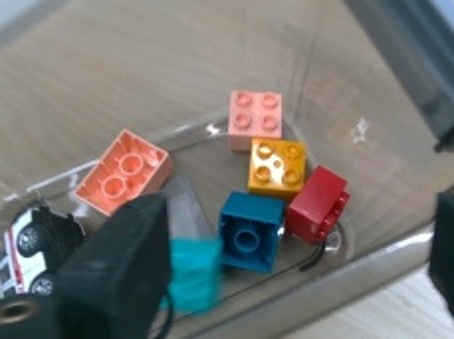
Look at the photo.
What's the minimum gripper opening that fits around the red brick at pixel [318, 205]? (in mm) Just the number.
25
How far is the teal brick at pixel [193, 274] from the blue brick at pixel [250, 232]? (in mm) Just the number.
38
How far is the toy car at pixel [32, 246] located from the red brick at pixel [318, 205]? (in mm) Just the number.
143
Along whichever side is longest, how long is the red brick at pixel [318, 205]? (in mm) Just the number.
41
